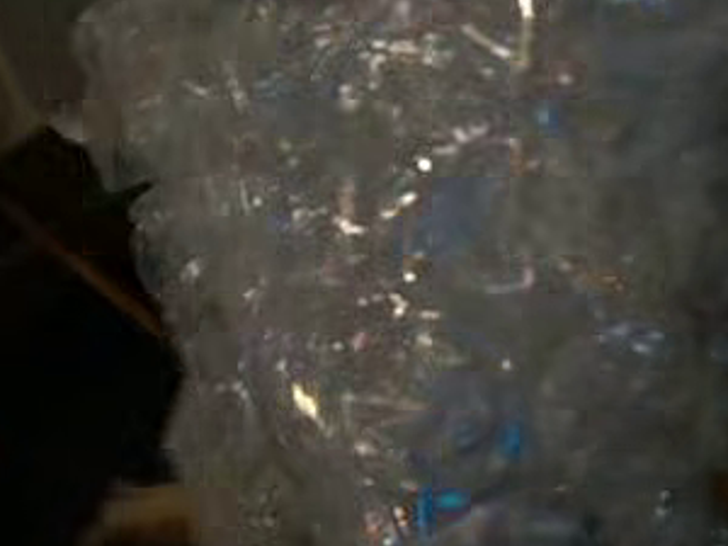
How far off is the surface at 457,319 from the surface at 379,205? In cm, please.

1.3 cm

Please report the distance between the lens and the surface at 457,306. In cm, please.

8.2 cm

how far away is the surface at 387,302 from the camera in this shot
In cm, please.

8.4 cm

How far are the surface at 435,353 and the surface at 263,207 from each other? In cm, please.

2.2 cm

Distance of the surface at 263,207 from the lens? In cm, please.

9.1 cm

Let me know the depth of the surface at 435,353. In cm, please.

8.1 cm

